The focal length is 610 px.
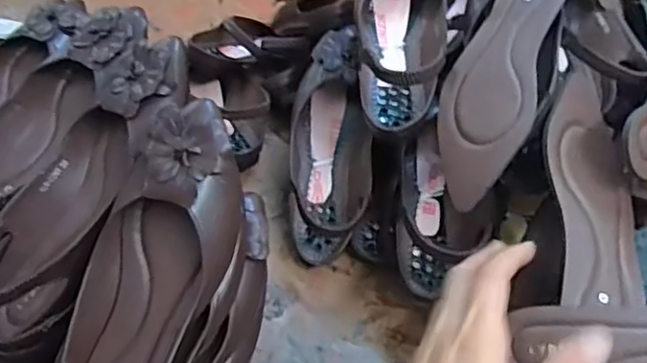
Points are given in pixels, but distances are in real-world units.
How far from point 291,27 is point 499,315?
21.41 inches

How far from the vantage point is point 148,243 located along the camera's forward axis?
1.419ft

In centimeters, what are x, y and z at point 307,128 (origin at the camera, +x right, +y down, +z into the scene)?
(-2.0, -6.0, 68.2)

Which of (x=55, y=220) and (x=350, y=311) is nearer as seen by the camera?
(x=55, y=220)

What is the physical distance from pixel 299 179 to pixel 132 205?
0.259 metres

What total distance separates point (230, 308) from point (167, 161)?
4.90 inches

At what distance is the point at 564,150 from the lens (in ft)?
1.602

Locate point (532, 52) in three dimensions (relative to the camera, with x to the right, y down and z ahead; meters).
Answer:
(0.171, -0.108, 0.513)

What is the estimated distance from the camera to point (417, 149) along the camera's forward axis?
63.6 cm

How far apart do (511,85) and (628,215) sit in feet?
0.427

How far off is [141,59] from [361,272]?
31.4cm

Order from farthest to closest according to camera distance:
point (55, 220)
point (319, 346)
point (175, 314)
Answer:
point (319, 346) > point (55, 220) > point (175, 314)

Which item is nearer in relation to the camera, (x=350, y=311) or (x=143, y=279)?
(x=143, y=279)

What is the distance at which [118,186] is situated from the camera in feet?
1.635

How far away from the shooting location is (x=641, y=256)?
1.549 feet

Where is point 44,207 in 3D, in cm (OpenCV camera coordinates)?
(-22.2, 2.0, 47.7)

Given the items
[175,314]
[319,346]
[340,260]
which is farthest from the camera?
[340,260]

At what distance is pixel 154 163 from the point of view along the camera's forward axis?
397mm

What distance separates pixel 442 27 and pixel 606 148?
0.176m

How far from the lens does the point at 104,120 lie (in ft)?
1.643

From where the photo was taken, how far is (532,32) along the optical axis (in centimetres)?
51.8

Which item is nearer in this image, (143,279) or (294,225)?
(143,279)

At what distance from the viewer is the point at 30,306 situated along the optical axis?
1.511 ft
